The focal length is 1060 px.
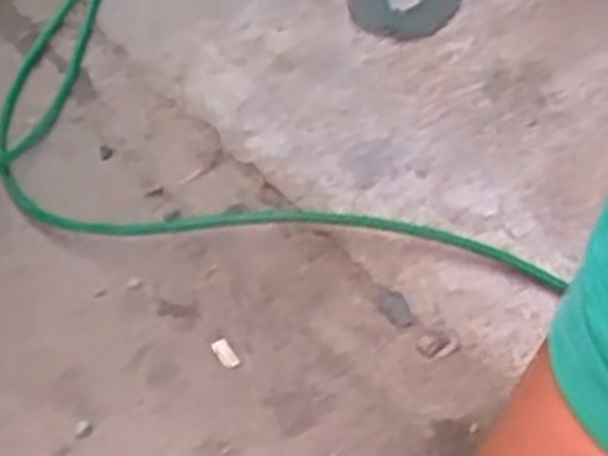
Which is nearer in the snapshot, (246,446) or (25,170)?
(246,446)

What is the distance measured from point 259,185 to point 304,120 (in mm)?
69

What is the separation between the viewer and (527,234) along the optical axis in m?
0.779

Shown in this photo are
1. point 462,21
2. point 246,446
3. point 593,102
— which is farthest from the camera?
point 462,21

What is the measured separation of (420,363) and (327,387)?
0.070 m

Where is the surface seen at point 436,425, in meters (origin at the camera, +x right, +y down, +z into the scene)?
(0.093, 0.139, 0.736)

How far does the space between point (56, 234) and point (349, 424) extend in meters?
0.289

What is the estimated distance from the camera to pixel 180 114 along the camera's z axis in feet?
3.092

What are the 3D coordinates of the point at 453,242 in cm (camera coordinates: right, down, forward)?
(11.1, 1.1, 78.6)

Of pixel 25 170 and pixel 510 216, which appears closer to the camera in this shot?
pixel 510 216

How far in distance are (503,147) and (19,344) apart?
15.60 inches

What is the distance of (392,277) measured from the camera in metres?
0.808

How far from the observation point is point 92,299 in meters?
0.825

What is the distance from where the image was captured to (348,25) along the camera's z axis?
933 millimetres

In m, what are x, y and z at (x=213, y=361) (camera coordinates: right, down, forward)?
(-0.067, 0.099, 0.785)

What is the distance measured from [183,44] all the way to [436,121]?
0.845ft

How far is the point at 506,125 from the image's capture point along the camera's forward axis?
834mm

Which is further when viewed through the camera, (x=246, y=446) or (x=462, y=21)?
(x=462, y=21)

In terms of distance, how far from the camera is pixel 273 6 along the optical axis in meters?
0.961

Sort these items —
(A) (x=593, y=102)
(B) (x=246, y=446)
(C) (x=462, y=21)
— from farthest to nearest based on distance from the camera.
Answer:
(C) (x=462, y=21) → (A) (x=593, y=102) → (B) (x=246, y=446)

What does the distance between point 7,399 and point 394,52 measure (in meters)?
0.420

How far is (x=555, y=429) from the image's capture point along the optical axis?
10.20 inches

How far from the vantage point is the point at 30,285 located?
2.750 feet
